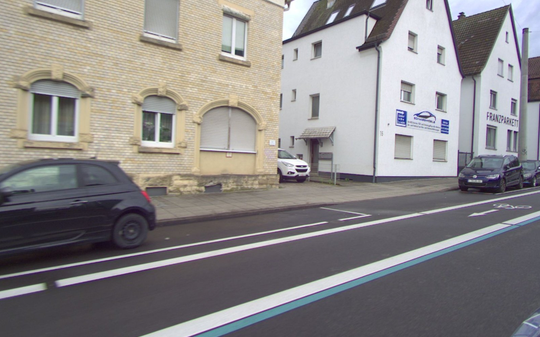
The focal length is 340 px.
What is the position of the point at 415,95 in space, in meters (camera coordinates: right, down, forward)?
(8.59, -4.14, 19.90)

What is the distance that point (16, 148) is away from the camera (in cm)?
841

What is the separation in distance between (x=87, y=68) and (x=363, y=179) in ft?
46.8

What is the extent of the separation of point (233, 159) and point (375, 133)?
8.97 metres

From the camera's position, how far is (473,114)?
26326 millimetres

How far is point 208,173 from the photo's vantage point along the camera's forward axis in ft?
38.8

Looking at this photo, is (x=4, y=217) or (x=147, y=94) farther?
(x=147, y=94)

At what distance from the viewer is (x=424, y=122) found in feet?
66.8

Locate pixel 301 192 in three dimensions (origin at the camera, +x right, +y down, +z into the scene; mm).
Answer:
(1186, 871, 12747)

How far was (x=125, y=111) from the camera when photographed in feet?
32.8

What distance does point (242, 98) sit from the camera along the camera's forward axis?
41.0 ft

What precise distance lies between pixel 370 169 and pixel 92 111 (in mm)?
13803

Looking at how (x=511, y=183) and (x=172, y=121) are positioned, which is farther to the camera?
(x=511, y=183)

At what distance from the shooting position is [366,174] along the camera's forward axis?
60.8 ft

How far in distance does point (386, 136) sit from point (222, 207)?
11.9 m

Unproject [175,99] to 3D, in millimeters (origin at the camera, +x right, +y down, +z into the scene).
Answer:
(-3142, -2203, 11054)

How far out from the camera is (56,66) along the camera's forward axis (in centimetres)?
881

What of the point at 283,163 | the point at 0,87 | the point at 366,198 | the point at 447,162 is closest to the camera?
the point at 0,87

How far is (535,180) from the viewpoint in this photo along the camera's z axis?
18.5 m

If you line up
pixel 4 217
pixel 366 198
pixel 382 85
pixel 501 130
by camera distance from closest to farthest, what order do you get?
1. pixel 4 217
2. pixel 366 198
3. pixel 382 85
4. pixel 501 130

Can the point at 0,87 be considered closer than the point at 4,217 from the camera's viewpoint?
No

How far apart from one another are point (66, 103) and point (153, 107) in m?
2.43

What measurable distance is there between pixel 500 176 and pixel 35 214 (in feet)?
56.9
